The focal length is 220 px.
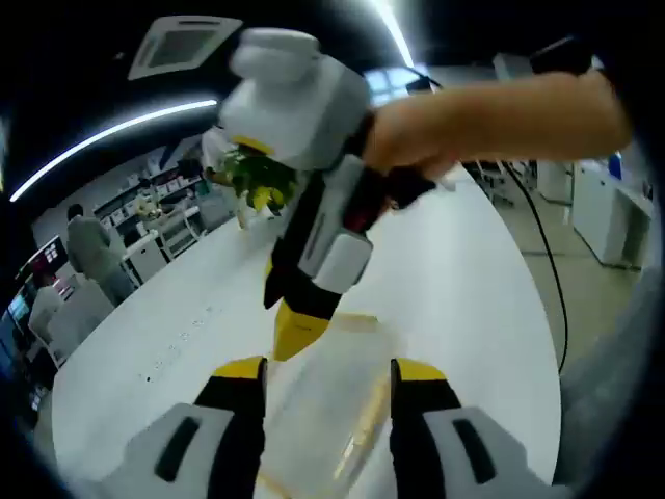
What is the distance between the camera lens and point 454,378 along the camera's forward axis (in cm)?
18.6

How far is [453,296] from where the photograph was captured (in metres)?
0.29

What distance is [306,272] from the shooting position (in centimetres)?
12.1

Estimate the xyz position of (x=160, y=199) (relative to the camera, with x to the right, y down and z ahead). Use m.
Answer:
(-4.265, -1.477, 4.160)

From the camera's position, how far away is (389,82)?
11.475ft

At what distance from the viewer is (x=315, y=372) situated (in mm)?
246

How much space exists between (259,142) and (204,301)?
1.525ft

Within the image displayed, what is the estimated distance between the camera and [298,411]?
202 millimetres

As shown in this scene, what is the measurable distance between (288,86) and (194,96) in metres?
4.63

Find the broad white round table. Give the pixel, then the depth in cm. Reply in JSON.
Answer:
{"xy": [197, 312], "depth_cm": 41.8}

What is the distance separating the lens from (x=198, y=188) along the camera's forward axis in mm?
3413

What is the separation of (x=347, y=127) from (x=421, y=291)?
11.40 inches

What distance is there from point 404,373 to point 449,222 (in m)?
0.50

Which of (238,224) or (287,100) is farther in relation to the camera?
(238,224)

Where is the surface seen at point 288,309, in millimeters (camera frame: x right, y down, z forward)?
(-25, 30, 126)

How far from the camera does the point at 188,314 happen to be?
1.370 feet

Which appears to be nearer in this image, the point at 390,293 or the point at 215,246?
the point at 390,293

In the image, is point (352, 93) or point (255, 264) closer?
point (352, 93)
